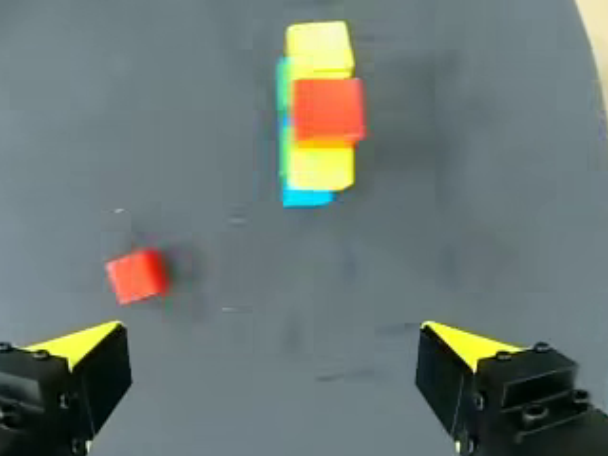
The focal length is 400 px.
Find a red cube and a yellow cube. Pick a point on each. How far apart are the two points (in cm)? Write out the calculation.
Red cube: at (137, 276), depth: about 25.6 cm
Yellow cube: at (316, 44), depth: about 21.5 cm
Gap across the image: about 18.3 cm
Depth gap = 25.6 - 21.5 = 4.1 cm
Distance = sqrt(gap across the image^2 + depth gap^2) = sqrt(18.3^2 + 4.1^2) = 18.8 cm
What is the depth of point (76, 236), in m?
0.288
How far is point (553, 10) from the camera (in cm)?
31.8
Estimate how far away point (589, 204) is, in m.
0.298
